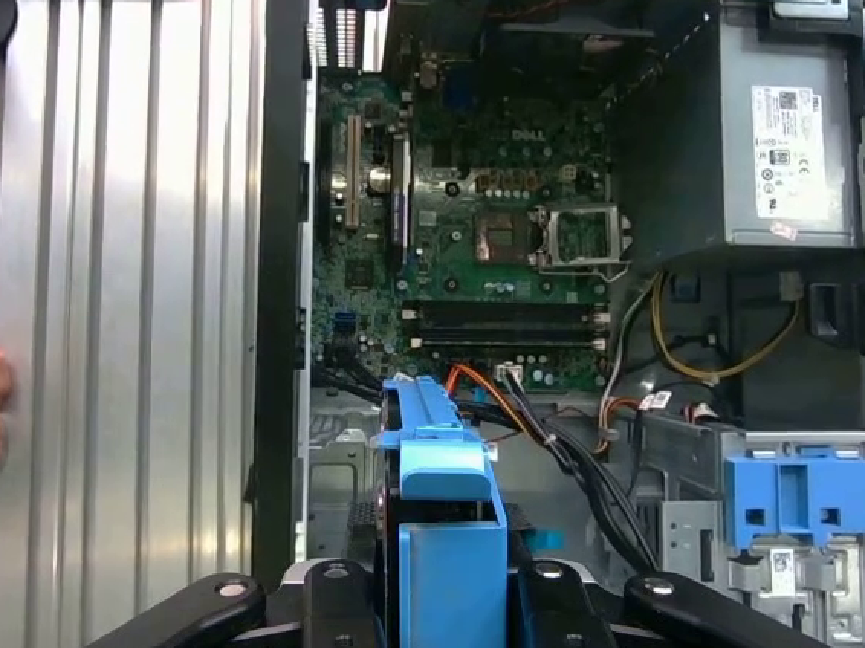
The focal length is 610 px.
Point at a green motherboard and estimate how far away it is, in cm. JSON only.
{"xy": [489, 162], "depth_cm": 47.7}
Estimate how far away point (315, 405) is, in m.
0.45
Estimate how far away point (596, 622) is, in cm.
9.5
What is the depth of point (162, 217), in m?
0.48
